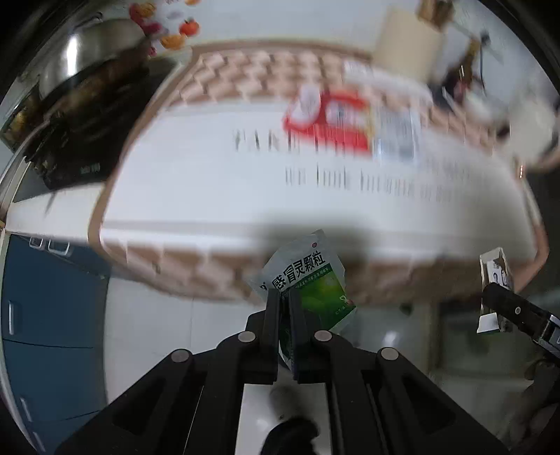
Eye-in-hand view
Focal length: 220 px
pixel (x=175, y=189) distance from lens: 26.4cm.
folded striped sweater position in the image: Not visible.
closest between the red packet and pixel (x=410, y=317): The red packet.
table (x, y): (x=228, y=196)
